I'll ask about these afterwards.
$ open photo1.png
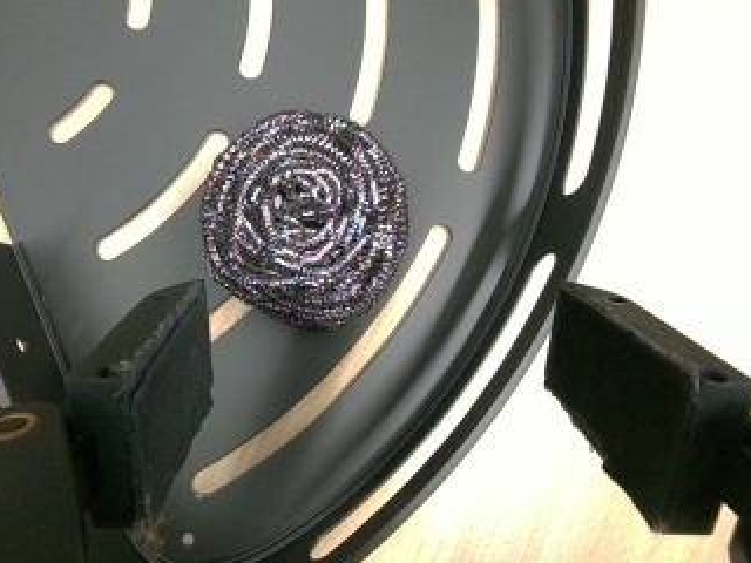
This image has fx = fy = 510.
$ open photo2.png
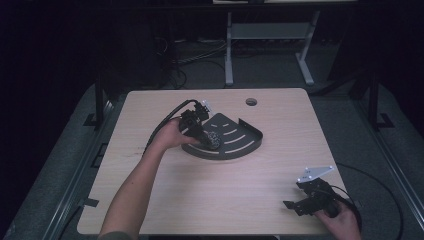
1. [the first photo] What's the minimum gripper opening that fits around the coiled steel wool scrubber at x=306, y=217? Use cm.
5.4
